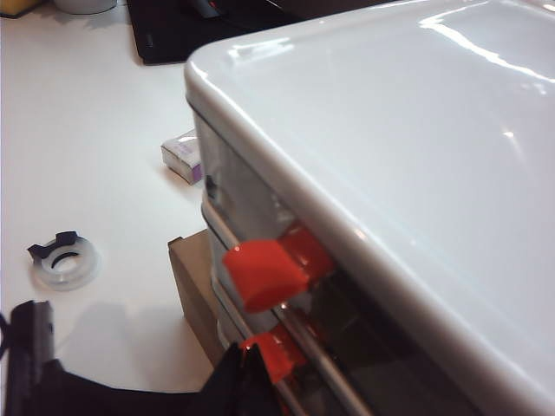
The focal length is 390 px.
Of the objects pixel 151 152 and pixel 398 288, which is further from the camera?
pixel 151 152

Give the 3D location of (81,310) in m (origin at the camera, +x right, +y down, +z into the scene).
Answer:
(-0.162, 0.084, 0.318)

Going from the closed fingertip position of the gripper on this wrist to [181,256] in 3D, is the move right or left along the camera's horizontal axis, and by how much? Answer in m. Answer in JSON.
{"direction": "left", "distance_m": 0.055}

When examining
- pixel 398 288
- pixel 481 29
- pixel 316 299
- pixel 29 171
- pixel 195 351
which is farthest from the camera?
pixel 29 171

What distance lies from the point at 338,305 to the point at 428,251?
0.024 metres

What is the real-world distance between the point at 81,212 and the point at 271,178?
1.198 ft

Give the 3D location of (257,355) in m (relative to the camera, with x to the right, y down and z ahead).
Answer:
(-0.006, 0.034, 0.089)

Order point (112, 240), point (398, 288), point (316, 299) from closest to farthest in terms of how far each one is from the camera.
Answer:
point (398, 288) → point (316, 299) → point (112, 240)

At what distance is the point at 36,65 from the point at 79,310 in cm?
45.3

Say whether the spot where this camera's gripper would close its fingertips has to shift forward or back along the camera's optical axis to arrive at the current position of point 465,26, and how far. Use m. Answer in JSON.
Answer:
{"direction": "forward", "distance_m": 0.044}

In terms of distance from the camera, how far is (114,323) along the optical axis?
31.2 cm

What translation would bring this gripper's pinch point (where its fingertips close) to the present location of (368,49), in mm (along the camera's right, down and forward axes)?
(35, -85, 25)

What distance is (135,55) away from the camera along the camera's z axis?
0.634 meters

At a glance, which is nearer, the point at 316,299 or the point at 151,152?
the point at 316,299

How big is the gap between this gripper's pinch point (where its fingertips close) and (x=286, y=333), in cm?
1.6

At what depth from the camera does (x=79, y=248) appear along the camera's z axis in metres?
0.351

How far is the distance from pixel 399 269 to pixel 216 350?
22.1 centimetres

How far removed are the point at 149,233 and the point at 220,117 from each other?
309 millimetres

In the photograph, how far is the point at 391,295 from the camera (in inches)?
2.50

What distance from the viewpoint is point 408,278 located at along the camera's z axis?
63mm

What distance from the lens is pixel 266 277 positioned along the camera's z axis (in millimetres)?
78

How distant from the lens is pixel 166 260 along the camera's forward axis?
0.357 meters

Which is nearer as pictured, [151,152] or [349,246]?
[349,246]

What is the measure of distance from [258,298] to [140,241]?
32.0 centimetres

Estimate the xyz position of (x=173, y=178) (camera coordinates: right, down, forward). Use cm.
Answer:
(-11.9, -3.0, 43.4)

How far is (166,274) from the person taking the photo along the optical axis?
0.347 metres

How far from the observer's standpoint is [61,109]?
515 mm
